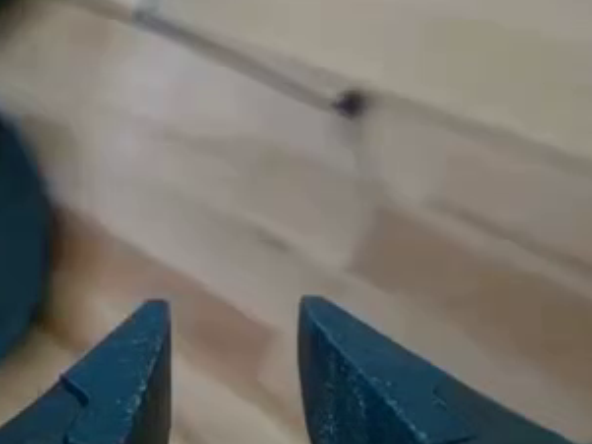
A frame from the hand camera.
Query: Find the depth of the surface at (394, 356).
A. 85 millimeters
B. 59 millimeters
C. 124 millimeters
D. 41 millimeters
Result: A
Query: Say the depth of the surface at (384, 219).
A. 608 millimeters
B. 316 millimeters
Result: B
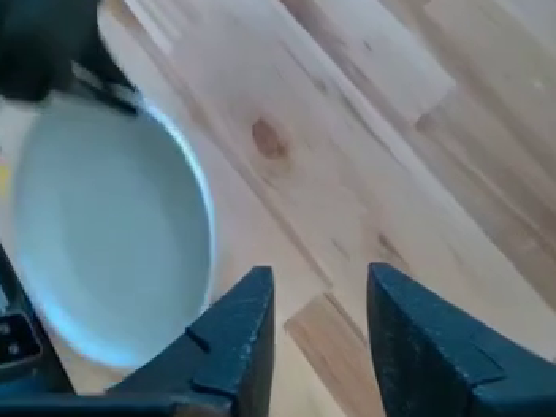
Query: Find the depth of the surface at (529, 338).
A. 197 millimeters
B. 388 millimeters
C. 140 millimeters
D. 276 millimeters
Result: D
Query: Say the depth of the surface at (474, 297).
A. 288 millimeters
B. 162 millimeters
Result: A
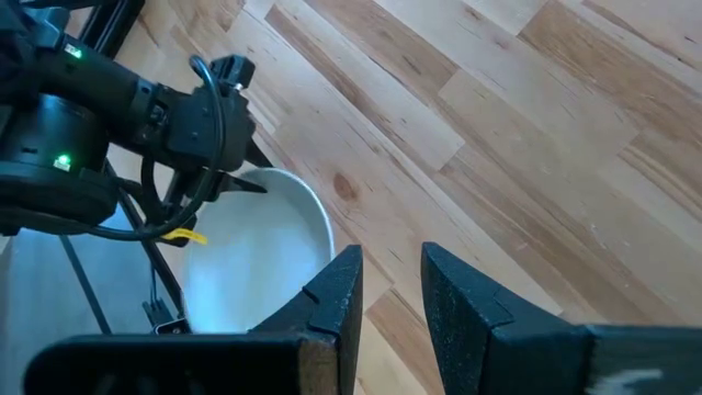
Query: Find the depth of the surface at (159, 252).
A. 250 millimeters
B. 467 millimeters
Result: B
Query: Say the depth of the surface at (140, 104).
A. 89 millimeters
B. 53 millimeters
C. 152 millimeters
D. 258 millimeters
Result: D
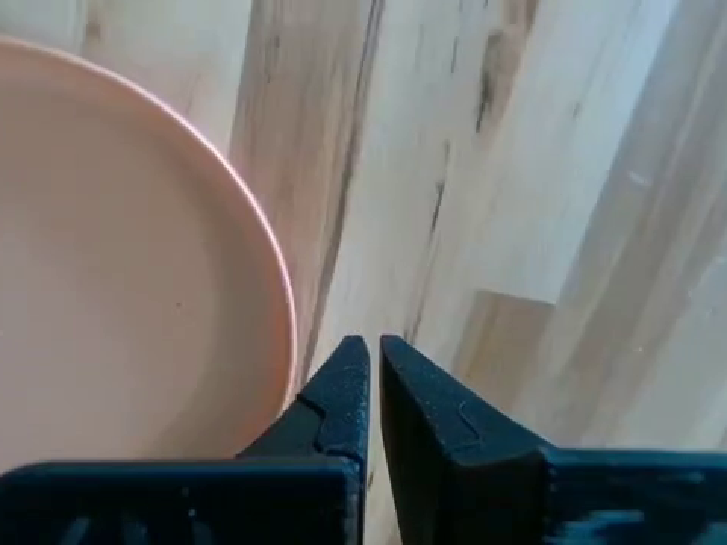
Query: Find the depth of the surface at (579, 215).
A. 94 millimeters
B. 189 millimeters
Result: B
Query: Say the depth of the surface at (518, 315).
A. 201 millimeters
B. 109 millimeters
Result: A
